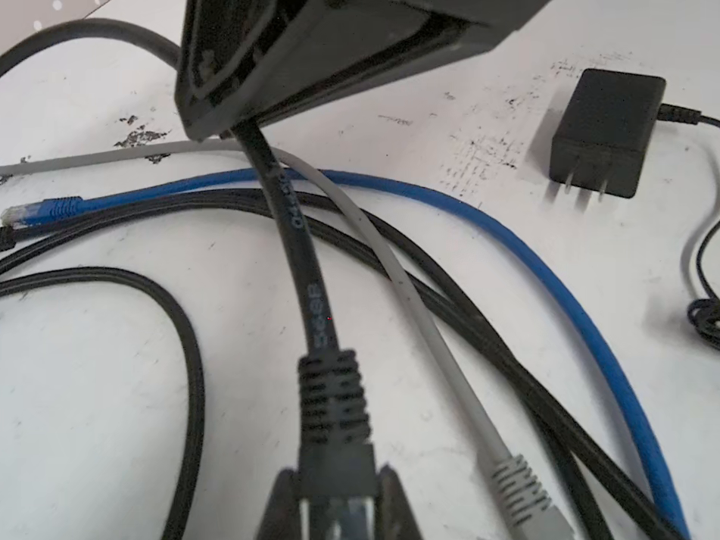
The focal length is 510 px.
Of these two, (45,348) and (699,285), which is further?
(45,348)

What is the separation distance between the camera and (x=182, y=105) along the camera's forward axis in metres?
0.13

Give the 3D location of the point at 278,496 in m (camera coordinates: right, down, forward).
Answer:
(-0.014, 0.034, 0.090)

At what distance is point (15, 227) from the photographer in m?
0.27

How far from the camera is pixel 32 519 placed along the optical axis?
18.5cm

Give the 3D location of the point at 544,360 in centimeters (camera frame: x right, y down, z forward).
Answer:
(6.3, 2.8, 18.6)

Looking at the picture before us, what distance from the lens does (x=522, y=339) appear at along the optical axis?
0.19 m

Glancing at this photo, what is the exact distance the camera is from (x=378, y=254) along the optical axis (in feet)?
0.69

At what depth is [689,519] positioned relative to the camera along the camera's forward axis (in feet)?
0.50

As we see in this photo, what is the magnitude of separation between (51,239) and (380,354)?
7.17 inches

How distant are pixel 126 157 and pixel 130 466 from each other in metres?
0.18

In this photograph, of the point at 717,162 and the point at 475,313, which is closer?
the point at 475,313

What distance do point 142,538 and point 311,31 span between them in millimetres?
165

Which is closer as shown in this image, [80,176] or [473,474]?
[473,474]

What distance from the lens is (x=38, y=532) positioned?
0.18 m

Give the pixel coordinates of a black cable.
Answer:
[307,289]

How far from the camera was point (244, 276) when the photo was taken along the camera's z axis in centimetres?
23.2

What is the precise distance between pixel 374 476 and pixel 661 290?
0.15 m
